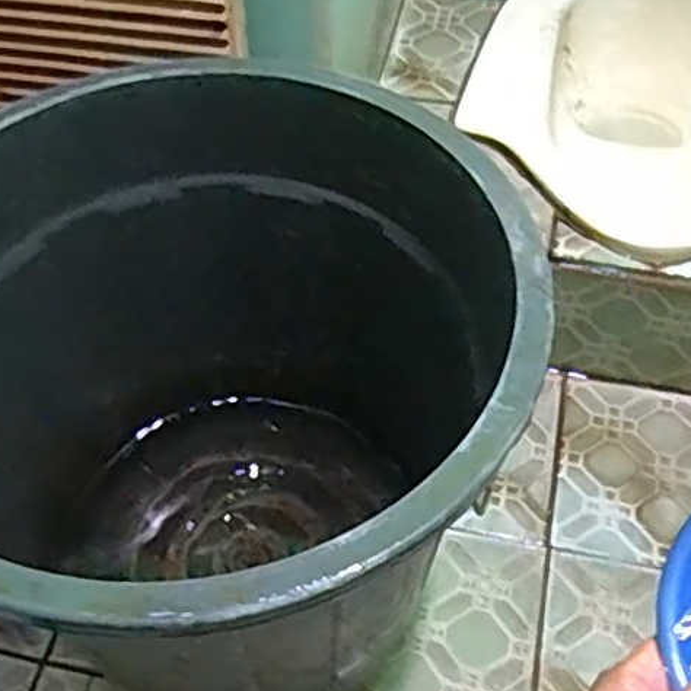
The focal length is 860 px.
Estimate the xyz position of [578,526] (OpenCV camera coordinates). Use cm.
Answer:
(21.1, 16.5, 77.3)

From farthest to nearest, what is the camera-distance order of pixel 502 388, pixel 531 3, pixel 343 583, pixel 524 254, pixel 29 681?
pixel 531 3 → pixel 29 681 → pixel 524 254 → pixel 502 388 → pixel 343 583

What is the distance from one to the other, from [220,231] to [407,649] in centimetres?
37.8

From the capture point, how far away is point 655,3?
1077 mm

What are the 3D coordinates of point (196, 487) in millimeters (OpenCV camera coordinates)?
(-136, 130, 770)

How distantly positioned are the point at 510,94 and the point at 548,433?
1.198ft

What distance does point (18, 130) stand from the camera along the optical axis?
0.550 metres

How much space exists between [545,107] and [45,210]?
0.560 metres

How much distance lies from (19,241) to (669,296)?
0.545 m

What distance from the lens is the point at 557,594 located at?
73.2cm

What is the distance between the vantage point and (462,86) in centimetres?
95.4

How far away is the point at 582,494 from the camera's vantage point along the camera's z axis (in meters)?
0.790

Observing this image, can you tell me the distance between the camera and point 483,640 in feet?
2.309

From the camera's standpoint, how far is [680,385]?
2.868ft

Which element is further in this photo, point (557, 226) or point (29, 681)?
point (557, 226)

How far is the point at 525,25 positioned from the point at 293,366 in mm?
506

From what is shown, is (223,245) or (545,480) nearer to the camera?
(223,245)

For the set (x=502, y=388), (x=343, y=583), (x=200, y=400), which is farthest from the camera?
(x=200, y=400)

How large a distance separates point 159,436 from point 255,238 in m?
0.202

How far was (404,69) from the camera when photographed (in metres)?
0.978

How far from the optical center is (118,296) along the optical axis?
0.694 m

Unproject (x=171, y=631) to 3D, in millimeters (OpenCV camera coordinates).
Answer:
(-72, 118, 341)

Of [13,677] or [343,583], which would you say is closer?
[343,583]
